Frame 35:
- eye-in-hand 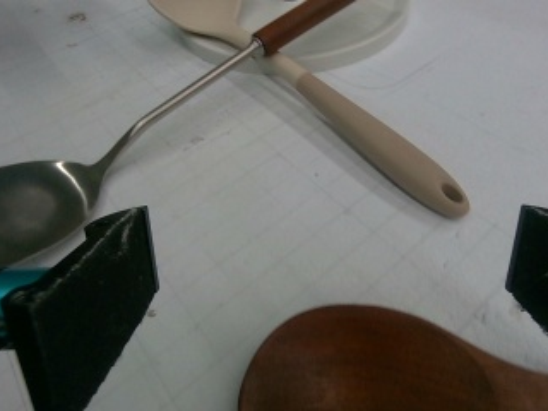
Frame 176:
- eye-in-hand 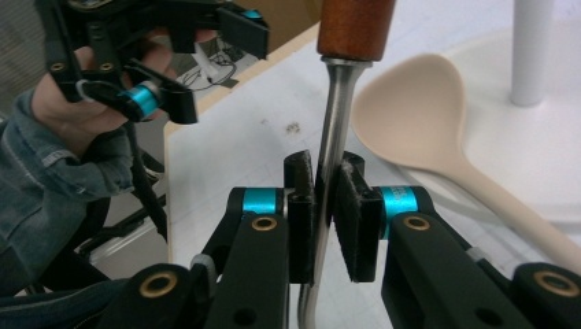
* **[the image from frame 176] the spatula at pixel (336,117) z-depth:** 90 millimetres.
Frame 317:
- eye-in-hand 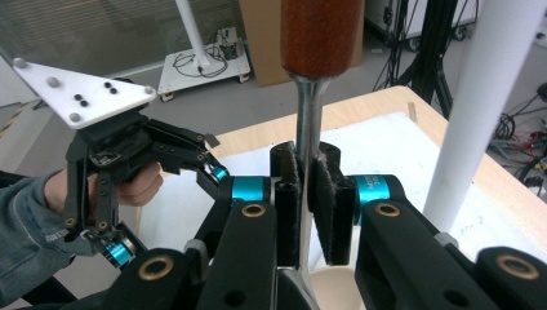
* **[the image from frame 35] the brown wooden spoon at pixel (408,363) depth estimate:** 138 millimetres.
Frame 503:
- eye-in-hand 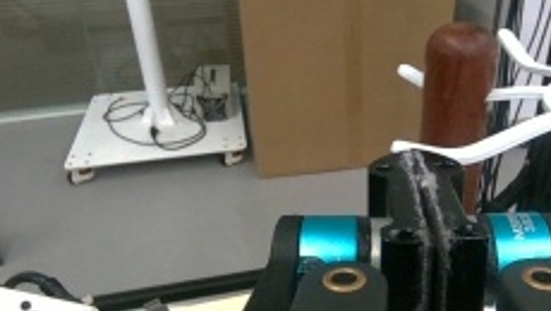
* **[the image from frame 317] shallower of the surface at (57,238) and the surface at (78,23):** The surface at (57,238).
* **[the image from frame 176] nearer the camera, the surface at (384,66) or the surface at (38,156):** The surface at (38,156).
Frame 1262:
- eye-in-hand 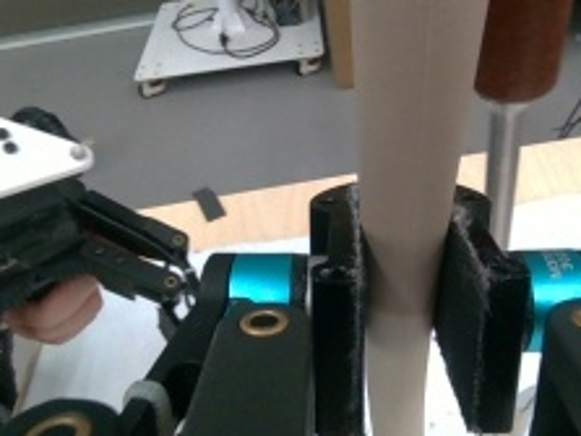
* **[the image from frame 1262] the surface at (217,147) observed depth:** 1767 millimetres.
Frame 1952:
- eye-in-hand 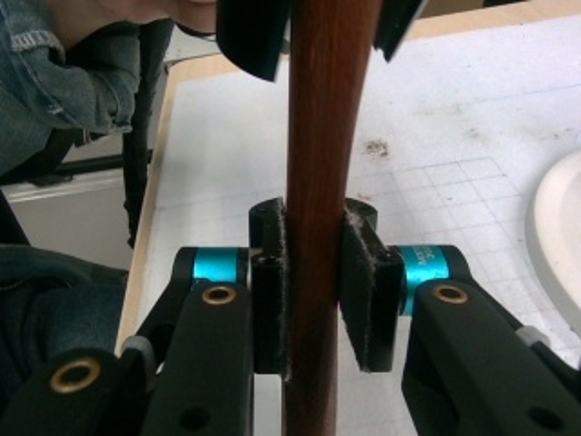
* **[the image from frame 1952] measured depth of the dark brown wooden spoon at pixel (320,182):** 83 millimetres.
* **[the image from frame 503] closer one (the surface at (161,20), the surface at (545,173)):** The surface at (545,173).
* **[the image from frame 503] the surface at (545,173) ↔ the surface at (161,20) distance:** 1773 millimetres.
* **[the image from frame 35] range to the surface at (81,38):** 344 millimetres.
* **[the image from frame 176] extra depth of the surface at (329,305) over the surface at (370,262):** 112 millimetres.
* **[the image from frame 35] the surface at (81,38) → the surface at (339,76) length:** 242 millimetres.
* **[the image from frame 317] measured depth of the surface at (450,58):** 1873 millimetres.
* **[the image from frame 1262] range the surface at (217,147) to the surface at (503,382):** 1722 millimetres.
